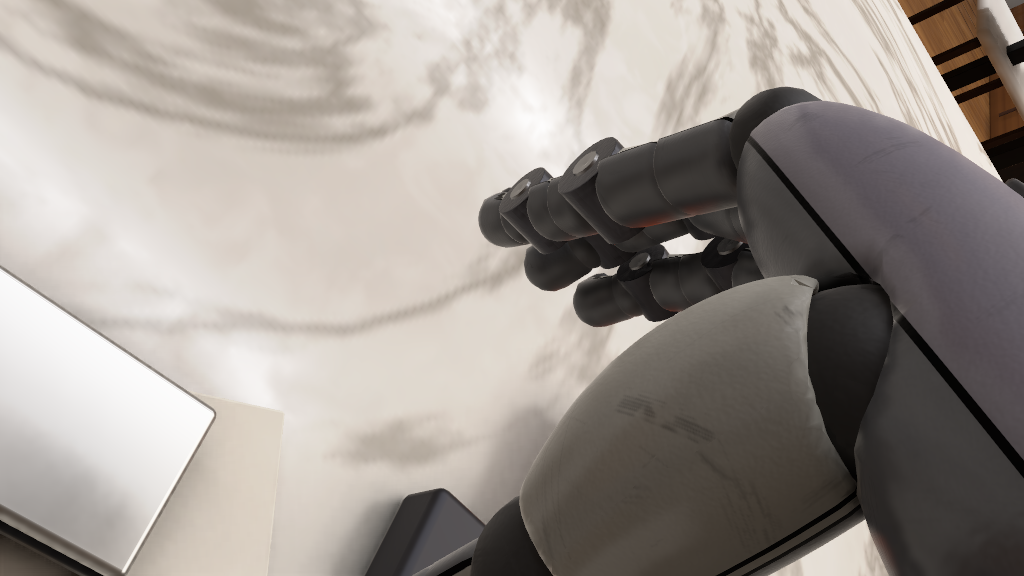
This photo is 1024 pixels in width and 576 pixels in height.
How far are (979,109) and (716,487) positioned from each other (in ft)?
15.903

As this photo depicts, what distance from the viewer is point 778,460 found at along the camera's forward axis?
0.251 ft

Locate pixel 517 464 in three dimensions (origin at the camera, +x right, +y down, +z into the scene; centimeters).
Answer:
(0.2, 6.8, 34.4)

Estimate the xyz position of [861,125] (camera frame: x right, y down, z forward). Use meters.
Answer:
(0.039, -0.018, 0.100)

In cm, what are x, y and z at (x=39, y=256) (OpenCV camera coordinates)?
(-12.7, -0.8, 24.0)

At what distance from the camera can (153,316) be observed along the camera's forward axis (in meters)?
0.258

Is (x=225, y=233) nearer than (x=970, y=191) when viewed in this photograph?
No

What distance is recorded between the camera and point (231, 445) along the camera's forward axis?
261mm

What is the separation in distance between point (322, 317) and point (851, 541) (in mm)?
365

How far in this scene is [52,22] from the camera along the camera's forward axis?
26.2 centimetres

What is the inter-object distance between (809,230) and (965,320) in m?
0.023

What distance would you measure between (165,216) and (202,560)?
101 millimetres

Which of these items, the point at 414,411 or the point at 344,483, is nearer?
the point at 344,483

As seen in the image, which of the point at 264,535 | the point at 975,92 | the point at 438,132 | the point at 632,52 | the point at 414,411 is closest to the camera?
the point at 264,535

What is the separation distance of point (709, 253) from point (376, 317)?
0.171 meters

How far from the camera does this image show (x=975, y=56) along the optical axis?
14.968 feet

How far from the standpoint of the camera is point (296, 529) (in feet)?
0.887

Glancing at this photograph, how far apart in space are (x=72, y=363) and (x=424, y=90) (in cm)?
19.3

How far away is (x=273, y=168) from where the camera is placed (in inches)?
11.92

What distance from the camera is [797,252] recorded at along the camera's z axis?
0.302 ft

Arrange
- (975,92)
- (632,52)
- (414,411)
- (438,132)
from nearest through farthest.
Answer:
(414,411) → (438,132) → (632,52) → (975,92)

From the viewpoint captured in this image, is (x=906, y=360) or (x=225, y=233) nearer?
(x=906, y=360)

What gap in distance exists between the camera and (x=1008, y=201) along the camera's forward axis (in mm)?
83
